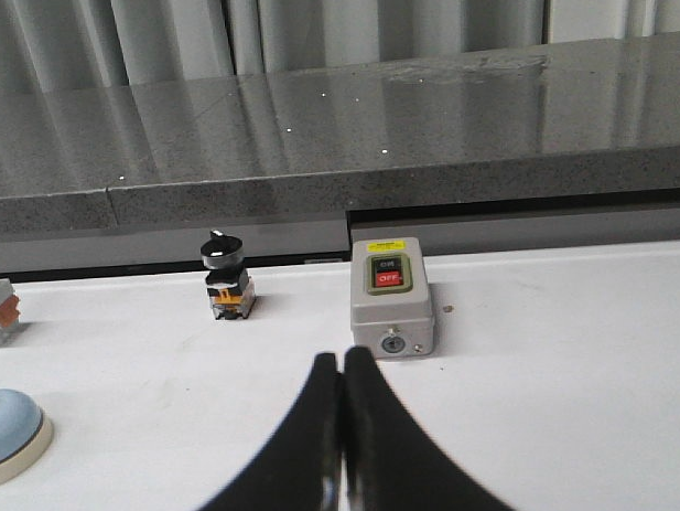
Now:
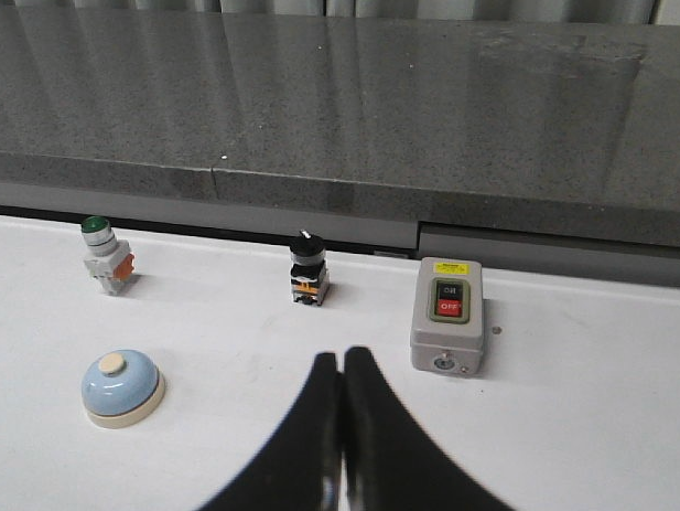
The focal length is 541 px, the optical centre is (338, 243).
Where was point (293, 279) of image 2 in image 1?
[209, 289]
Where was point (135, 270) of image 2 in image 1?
[22, 317]
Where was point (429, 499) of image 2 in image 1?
on the gripper
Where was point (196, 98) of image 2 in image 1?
[96, 142]
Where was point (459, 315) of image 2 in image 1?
[400, 283]
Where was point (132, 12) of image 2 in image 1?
[37, 95]
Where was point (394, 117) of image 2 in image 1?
[308, 128]
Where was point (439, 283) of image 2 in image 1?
[374, 259]
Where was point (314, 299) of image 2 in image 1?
[239, 312]
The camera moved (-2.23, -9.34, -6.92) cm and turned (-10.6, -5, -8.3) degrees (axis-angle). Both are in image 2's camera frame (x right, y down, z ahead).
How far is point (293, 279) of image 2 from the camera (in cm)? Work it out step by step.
Match in image 1: (209, 289)
Lens distortion: small
Corrected for the turn = (209, 289) rotated by (10.6, 5, 8.3) degrees = (260, 173)
Parallax in y = 173 - 279 = -106 px
Pixels from centre = 173 - 243 = -70 px
Depth = (focal length * move down - pixels from centre * move ahead) / parallax = (541 * (-9.34) - (-70) * (-6.92)) / (-106) = (-5052.94 - 484.4) / (-106) = -5537.34 / (-106) = 52.2 cm
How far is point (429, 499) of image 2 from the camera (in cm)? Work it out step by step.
Match in image 1: it moves with the camera, so can't triangulate
Depth by eye ≈ 6.3 cm
